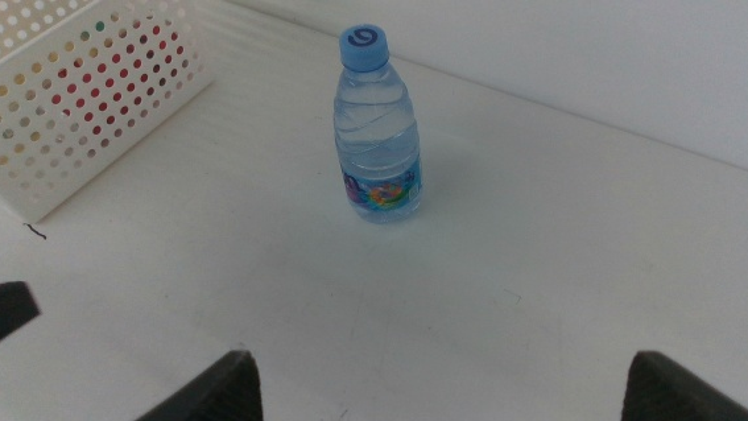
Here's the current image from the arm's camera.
Does a 10 centimetres opening suffice to grasp the bottle seen at (377, 147) across its width? yes
